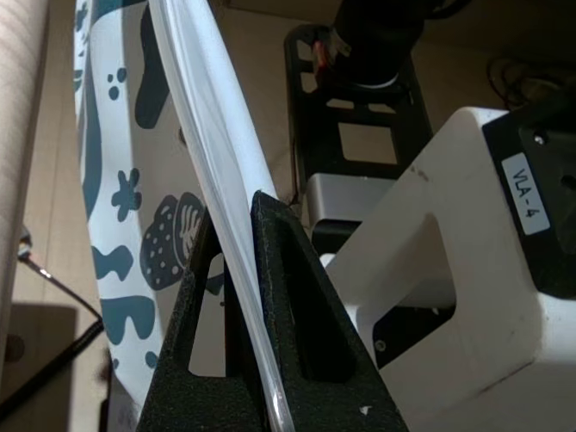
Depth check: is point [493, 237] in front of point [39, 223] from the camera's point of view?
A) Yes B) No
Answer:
A
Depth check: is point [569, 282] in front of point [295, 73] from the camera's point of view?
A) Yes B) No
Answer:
A
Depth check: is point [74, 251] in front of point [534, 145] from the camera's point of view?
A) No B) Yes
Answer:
A
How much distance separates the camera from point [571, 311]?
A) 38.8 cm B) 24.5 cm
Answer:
B
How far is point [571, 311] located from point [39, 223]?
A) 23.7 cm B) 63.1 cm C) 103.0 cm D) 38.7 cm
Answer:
C
